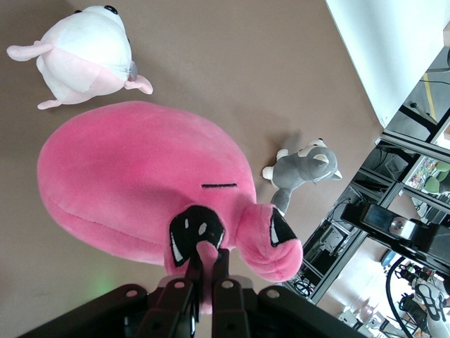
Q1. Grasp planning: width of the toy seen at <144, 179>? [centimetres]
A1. 12.2

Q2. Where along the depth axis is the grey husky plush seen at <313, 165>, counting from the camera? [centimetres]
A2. 72.8

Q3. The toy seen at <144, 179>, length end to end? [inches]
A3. 7.7

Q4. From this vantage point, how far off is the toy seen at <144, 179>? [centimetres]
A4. 18.8

